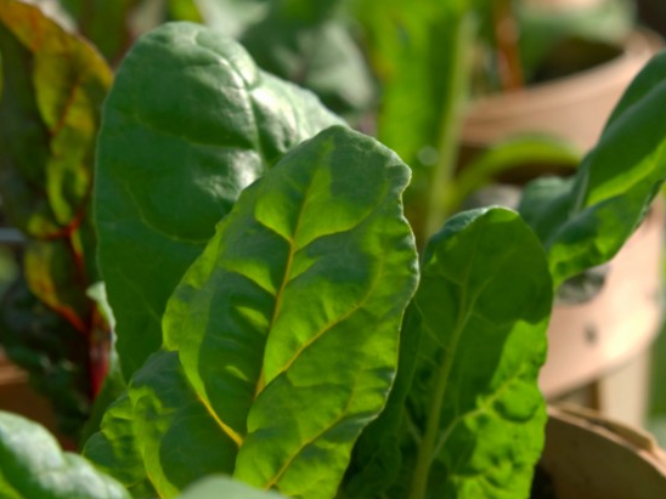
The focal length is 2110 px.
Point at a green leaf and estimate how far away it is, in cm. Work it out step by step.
Pixel: (286, 328)
Endpoints: (169, 495), (373, 142)
Span in pixels = √((373 − 169)² + (495 − 142)²) = 408 px
Actual span ≈ 15.6 cm
Distance = focal length × actual span ÷ span in pixels = 2110 × 15.6 ÷ 408 = 80.7 cm
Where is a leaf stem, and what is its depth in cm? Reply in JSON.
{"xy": [419, 482], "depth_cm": 91.5}
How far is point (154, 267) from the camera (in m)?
0.877
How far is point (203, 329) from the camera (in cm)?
81.1
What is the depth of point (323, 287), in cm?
80.0
